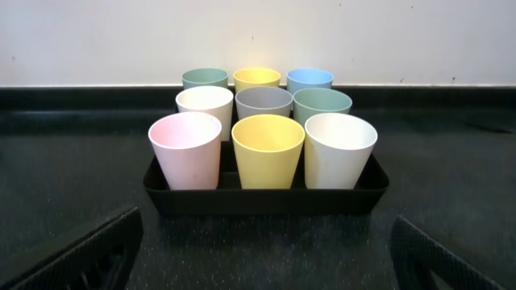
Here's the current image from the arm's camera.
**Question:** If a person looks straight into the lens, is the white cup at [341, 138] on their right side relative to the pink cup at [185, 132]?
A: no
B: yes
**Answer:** A

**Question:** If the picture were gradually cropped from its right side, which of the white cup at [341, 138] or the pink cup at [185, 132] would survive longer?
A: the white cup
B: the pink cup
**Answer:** B

